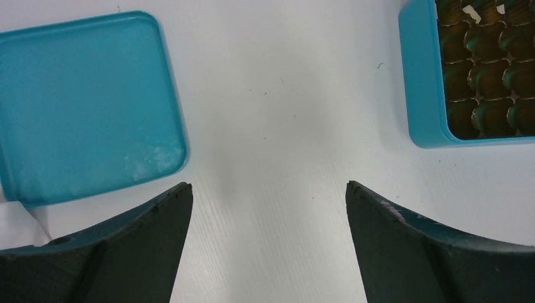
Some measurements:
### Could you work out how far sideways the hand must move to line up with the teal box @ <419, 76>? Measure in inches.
6.6 in to the right

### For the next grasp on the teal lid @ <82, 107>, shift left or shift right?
left

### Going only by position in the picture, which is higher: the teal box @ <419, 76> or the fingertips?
the teal box @ <419, 76>

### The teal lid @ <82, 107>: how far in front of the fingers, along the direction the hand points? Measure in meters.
0.146 m

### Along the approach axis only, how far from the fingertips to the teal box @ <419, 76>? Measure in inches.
6.9 in

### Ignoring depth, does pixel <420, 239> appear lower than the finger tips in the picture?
yes

